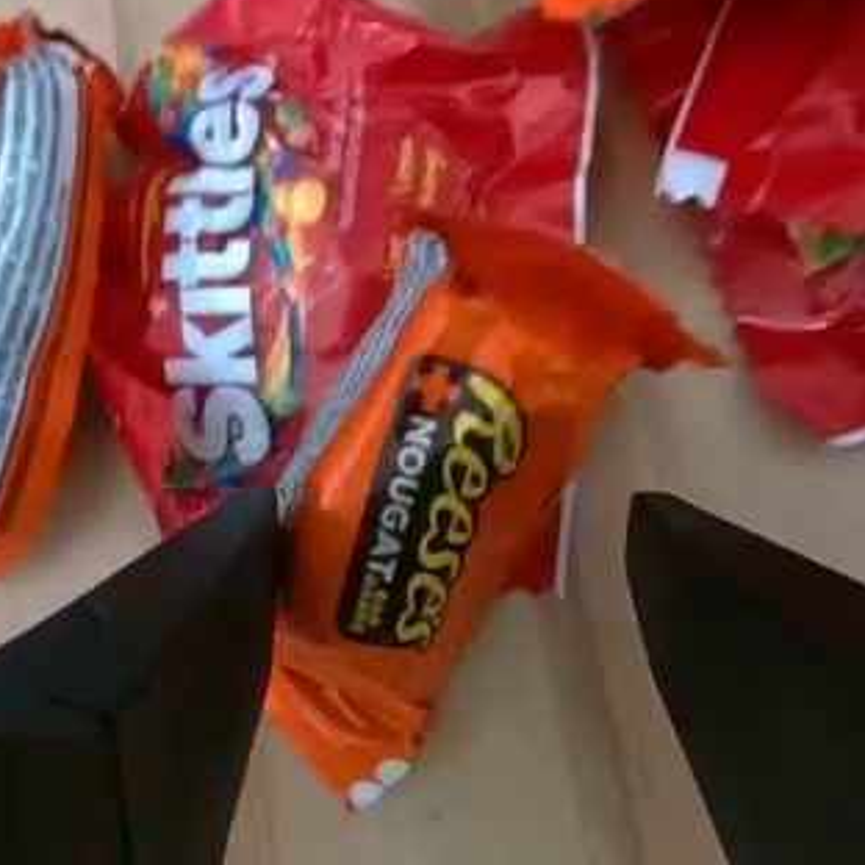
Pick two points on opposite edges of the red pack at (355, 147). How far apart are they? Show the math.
True span ≈ 7.5 cm
Edge pixels: (94, 359), (514, 19)
Span in the image = √((514 − 94)² + (359 − 19)²) = 540 px
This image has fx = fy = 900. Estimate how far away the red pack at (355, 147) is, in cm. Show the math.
Depth = focal length × true span / span in the image = 900 × 7.5 / 540 = 12.5 cm
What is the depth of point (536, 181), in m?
0.118
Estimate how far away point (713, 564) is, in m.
0.087
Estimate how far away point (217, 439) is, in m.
0.117
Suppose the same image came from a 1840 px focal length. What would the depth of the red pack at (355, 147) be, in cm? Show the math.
Depth = focal length × true span / span in the image = 1840 × 7.5 / 540 = 25.6 cm
